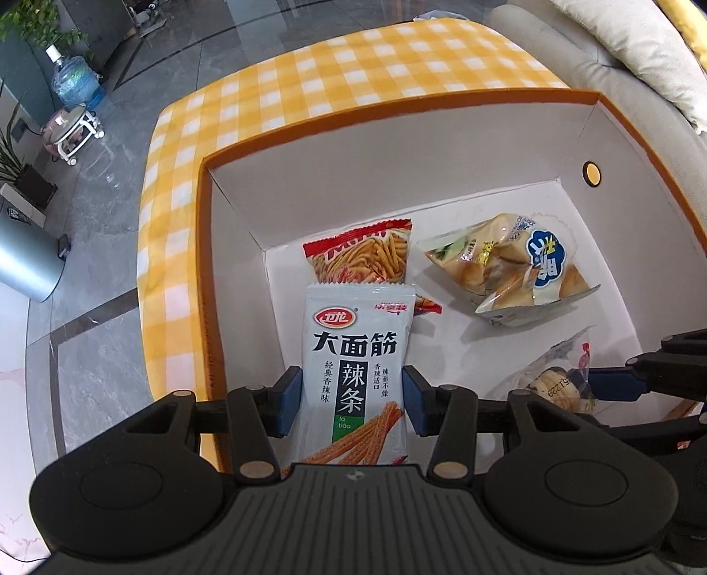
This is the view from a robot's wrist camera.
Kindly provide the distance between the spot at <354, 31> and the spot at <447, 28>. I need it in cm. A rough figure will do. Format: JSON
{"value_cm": 111}
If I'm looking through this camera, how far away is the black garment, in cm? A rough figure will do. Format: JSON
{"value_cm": null}
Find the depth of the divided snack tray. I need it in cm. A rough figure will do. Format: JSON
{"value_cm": null}
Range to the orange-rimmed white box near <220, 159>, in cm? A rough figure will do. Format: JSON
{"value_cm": 17}
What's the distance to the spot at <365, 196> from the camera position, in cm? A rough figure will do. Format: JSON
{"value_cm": 23}
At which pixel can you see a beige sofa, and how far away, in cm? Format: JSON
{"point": [587, 58], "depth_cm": 40}
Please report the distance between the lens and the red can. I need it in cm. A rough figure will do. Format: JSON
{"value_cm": null}
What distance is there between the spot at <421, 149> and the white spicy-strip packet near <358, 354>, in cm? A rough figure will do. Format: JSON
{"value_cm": 14}
